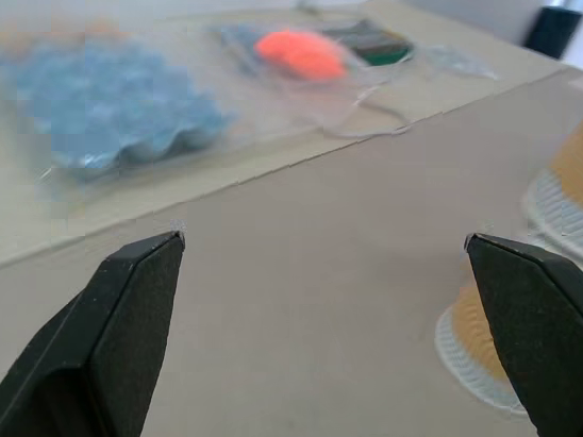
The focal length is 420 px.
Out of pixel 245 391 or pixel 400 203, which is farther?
pixel 400 203

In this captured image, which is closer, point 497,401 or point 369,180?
point 497,401

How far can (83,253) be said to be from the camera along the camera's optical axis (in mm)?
270

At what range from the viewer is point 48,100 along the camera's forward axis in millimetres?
336

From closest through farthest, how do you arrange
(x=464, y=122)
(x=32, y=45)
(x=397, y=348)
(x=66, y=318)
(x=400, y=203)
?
(x=66, y=318) → (x=397, y=348) → (x=400, y=203) → (x=32, y=45) → (x=464, y=122)

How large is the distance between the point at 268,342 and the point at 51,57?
1.161ft

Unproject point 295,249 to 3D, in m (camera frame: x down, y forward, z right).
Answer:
(0.022, 0.296, 0.003)

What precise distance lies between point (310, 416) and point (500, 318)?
0.471 feet

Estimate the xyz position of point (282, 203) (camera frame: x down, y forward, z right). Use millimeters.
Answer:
(-12, 334, -7)

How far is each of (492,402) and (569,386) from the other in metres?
0.183

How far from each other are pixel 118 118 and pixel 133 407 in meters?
0.307

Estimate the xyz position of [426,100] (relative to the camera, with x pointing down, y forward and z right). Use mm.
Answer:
(-149, 528, 169)

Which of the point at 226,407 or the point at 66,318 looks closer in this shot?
the point at 66,318

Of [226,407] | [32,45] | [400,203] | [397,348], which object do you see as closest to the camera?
[226,407]

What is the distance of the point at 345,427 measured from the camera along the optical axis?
0.660 feet

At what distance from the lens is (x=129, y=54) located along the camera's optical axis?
0.429 metres

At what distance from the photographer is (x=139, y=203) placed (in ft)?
1.023

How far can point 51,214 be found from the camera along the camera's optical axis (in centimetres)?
29.1

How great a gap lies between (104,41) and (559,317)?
495 millimetres

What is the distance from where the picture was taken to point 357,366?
0.751 ft

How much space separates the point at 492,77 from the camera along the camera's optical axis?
2.063 ft

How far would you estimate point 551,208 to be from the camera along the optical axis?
195 millimetres
